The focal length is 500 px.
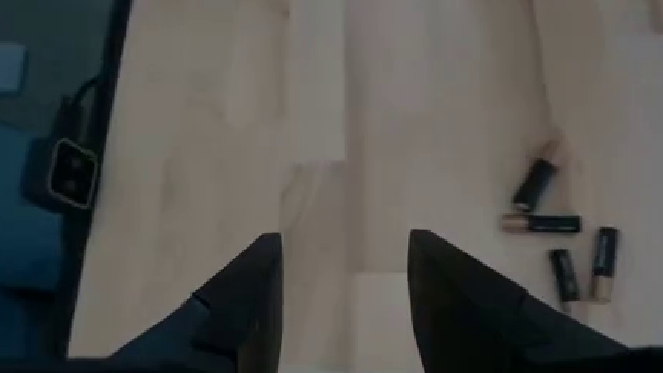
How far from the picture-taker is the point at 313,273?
330 mm

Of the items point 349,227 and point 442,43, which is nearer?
point 349,227

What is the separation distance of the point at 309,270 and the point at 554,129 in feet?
0.610

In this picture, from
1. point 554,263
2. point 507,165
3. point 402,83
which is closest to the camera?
point 554,263

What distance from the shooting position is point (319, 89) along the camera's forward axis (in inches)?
14.81

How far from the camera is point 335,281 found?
32.6 cm

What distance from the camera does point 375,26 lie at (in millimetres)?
387

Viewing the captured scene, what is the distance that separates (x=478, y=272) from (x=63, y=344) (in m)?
0.343

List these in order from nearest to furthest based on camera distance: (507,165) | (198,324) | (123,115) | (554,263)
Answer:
(198,324) < (554,263) < (507,165) < (123,115)

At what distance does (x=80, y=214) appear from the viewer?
0.361 m

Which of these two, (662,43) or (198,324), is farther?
(662,43)

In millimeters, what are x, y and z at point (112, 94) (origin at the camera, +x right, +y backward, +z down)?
(-186, -406, -78)

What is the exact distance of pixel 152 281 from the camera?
34.5 cm

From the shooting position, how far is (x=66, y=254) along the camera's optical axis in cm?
35.7

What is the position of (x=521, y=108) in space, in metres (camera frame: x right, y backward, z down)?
(0.127, -0.347, -0.053)

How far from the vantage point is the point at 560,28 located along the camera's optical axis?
0.362 meters

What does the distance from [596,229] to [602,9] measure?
0.528ft

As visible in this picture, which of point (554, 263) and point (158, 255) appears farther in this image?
point (158, 255)

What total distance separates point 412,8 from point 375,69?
0.060 metres

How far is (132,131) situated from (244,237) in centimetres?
13.6

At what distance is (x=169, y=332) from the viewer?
0.063 meters

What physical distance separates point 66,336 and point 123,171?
5.00 inches

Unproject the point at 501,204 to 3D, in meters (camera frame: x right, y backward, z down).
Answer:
(0.107, -0.327, 0.011)
